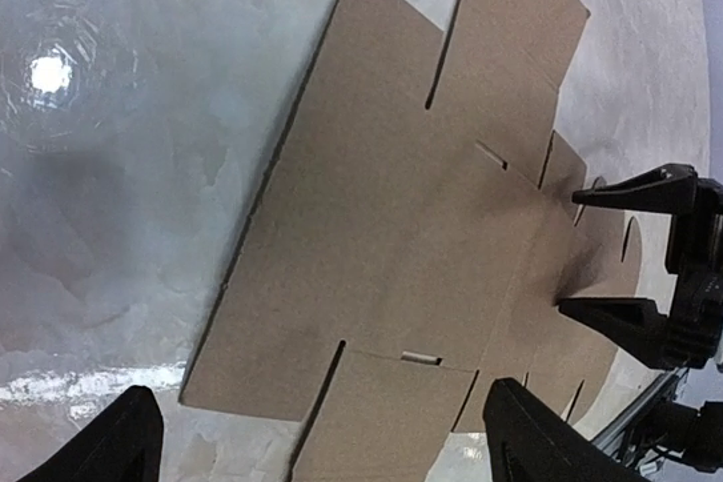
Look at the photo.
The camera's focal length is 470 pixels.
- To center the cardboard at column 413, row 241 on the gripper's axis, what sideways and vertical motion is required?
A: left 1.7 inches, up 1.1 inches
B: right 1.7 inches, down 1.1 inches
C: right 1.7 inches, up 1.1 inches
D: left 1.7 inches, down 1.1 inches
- B
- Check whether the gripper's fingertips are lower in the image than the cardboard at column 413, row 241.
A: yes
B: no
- A
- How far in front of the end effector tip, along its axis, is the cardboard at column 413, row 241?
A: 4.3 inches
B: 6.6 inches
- A
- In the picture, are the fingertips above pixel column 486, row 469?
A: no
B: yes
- B
